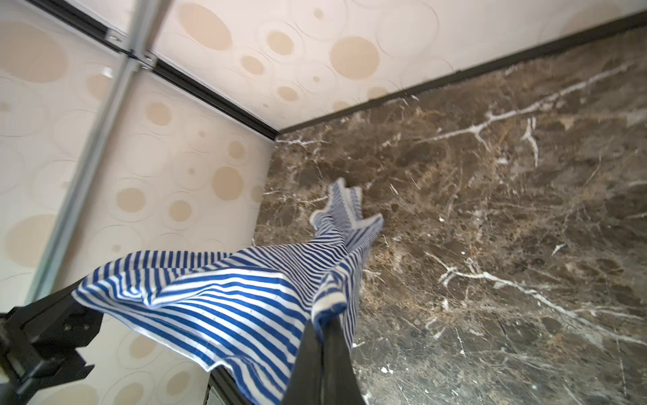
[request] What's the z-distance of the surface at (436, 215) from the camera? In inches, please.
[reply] 15.1 inches
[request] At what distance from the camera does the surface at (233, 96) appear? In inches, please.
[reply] 27.2 inches
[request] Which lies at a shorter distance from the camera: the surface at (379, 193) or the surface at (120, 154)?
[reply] The surface at (379, 193)
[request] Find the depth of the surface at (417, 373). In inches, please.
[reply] 13.6 inches
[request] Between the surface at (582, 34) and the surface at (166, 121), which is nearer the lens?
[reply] The surface at (582, 34)
